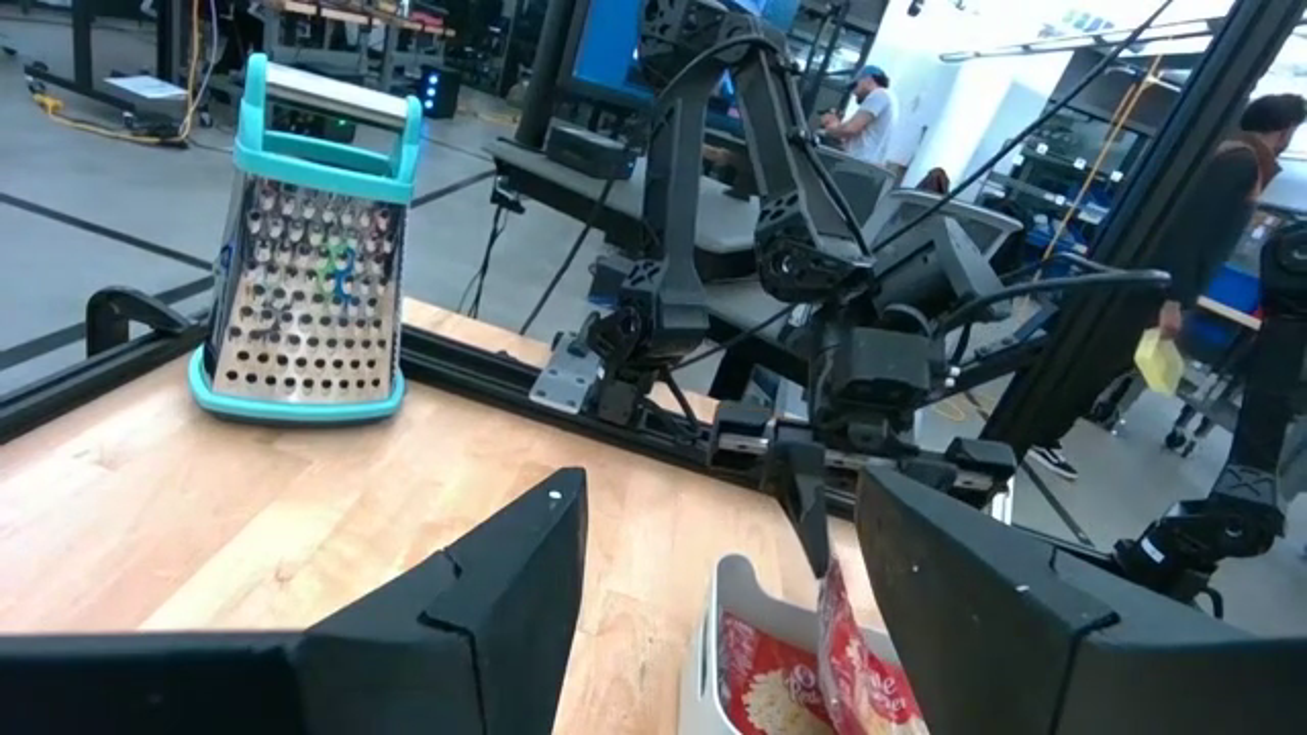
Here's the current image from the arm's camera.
If the red food packet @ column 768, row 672 were picked up and set down at the box grater, it would have traveled across the image to the left.
Vertical direction in the photo, the red food packet to the box grater: up.
